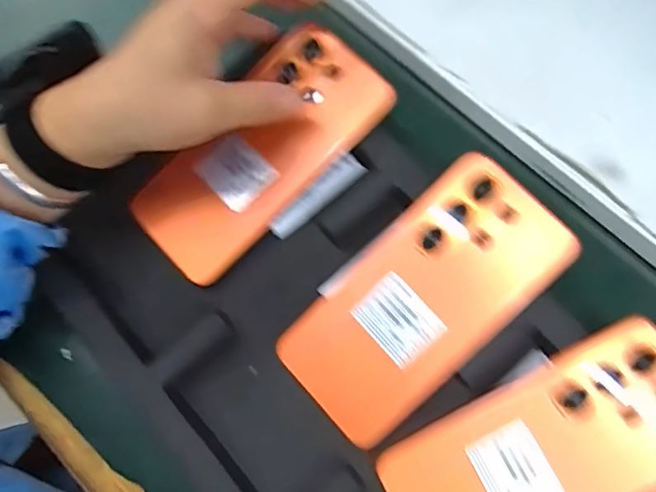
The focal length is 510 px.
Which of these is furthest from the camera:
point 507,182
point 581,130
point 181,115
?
point 581,130

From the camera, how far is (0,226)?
257mm

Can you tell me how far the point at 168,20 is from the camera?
254 millimetres

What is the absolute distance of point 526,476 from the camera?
0.885ft

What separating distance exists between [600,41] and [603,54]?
11 millimetres

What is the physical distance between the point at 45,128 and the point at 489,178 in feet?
0.777

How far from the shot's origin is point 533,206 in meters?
0.286

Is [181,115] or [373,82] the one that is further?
[373,82]

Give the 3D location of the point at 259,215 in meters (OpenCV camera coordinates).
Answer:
(-0.042, -0.019, 0.317)

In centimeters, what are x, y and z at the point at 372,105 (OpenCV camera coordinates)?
(2.7, -8.5, 30.9)

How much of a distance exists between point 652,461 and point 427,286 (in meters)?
0.143

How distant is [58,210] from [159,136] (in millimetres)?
84

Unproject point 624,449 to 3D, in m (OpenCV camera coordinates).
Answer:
(0.153, 0.105, 0.262)

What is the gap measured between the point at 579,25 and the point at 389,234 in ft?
0.752

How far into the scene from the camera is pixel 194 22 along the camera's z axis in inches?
9.91

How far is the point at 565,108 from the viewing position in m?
0.380

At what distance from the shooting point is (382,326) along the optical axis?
0.955 feet

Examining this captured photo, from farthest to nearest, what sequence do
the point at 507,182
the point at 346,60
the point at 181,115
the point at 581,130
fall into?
the point at 581,130
the point at 346,60
the point at 507,182
the point at 181,115

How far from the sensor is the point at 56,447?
1.036ft

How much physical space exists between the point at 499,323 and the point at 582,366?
4.7 cm

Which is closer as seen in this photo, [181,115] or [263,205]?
[181,115]

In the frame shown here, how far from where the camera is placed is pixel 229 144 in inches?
12.49

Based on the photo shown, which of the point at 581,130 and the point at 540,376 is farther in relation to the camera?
the point at 581,130
